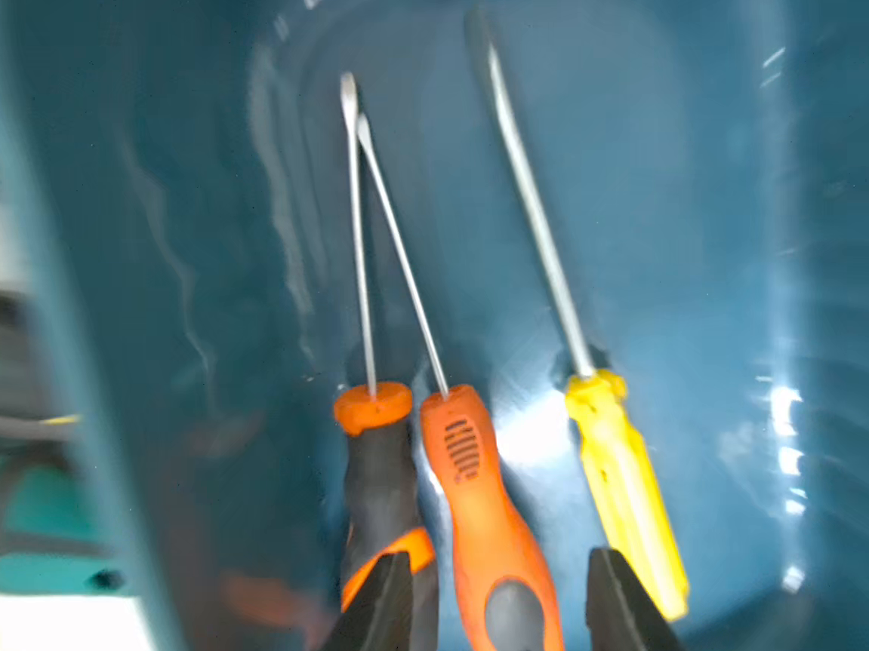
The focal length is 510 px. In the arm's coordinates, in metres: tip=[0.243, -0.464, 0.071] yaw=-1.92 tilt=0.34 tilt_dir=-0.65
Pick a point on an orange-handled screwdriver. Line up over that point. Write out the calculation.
Orange-handled screwdriver: pixel (370, 410)
Going straight down, the gripper lands at: (486, 476)
Error right in the image ≈ -0.031 m
Error up in the image ≈ 0.017 m
Image right, in the arm's axes = (cos(yaw), sin(yaw)) = (cos(-1.92), sin(-1.92)) = (-0.342, -0.940)
Image up, in the arm's axes = (-sin(yaw), cos(yaw)) = (0.940, -0.342)
Move = error right × image right + error up × image up = -0.031 × (-0.342, -0.940) + 0.017 × (0.940, -0.342) = (0.027, 0.023) m
Target = tip + move = (0.243, -0.464) + (0.027, 0.023) = (0.270, -0.441) m
Distance to move = √(0.027² + 0.023²) = 0.035 m
Lined up before the move (within 0.02 m)? 0.035 ≥ 0.02, so no
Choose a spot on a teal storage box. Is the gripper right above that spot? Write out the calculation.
Teal storage box: pixel (798, 39)
Going straight down, the gripper lands at: (486, 476)
Error right in the image ≈ 0.082 m
Error up in the image ≈ 0.107 m
Image right, in the arm's axes = (cos(yaw), sin(yaw)) = (cos(-1.92), sin(-1.92)) = (-0.342, -0.940)
Image up, in the arm's axes = (-sin(yaw), cos(yaw)) = (0.940, -0.342)
Move = error right × image right + error up × image up = 0.082 × (-0.342, -0.940) + 0.107 × (0.940, -0.342) = (0.073, -0.114) m
Target = tip + move = (0.243, -0.464) + (0.073, -0.114) = (0.316, -0.578) m
Distance to move = √(0.073² + (-0.114)²) = 0.135 m
Lined up (within 0.02 m)? 0.135 ≥ 0.02, so no
